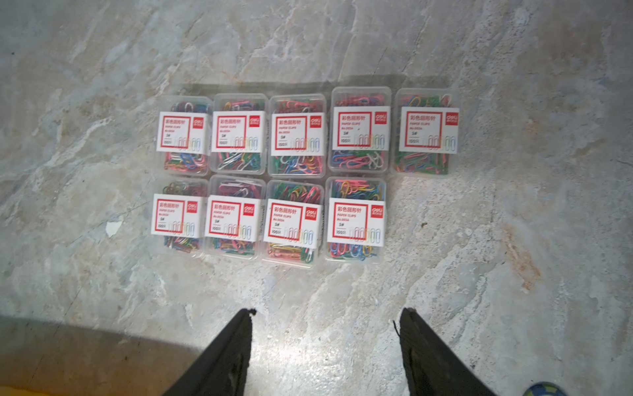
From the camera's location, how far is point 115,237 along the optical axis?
241 mm

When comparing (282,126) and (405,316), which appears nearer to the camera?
(405,316)

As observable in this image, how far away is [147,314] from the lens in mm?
233

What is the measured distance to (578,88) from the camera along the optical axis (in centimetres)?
19.7

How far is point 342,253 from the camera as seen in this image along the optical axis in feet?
0.648

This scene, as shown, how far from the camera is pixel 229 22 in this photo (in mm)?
237

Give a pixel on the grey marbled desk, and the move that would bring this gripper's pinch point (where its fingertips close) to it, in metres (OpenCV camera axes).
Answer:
(102,68), offset (-0.249, -0.184, 0.156)

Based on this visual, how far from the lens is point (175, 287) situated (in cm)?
23.1

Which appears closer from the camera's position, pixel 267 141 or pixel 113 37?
pixel 267 141

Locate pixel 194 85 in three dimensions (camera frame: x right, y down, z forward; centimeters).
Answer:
(-13.6, -11.0, 23.8)

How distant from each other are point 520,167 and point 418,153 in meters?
0.099

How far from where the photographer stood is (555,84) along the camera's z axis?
200 mm

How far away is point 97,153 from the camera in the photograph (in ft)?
0.813

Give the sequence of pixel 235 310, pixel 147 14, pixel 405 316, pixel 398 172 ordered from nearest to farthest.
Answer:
1. pixel 405 316
2. pixel 398 172
3. pixel 235 310
4. pixel 147 14

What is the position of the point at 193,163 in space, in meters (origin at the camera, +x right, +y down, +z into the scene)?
(-0.124, -0.029, 0.214)

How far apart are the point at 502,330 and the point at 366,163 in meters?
0.184

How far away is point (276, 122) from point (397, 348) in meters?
0.223

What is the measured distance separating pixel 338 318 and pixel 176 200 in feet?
0.603
